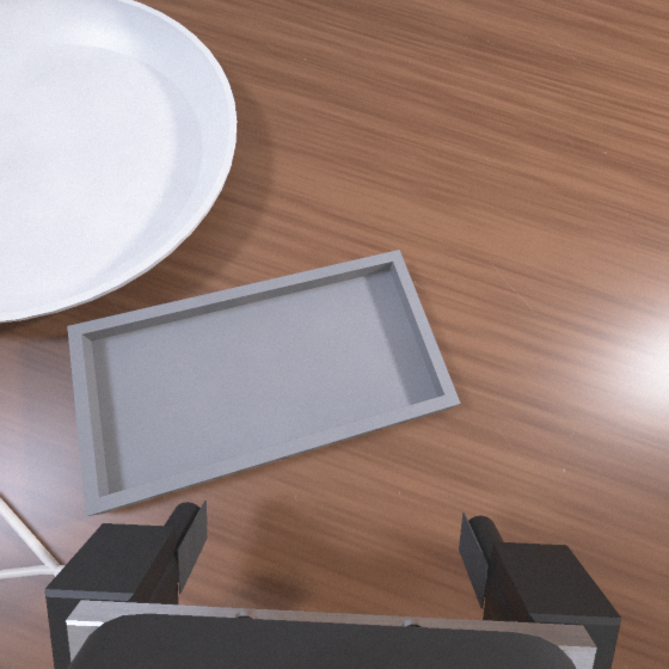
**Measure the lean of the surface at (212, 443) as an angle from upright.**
90 degrees.

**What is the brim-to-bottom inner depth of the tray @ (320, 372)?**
0.9cm.

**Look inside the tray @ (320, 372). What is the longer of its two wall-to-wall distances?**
13.9cm.

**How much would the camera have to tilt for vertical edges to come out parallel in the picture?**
70 degrees.

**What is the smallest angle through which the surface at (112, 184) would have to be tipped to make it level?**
0 degrees.

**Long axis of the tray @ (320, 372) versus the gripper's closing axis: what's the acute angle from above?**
19 degrees.

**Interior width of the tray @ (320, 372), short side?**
6.6cm.

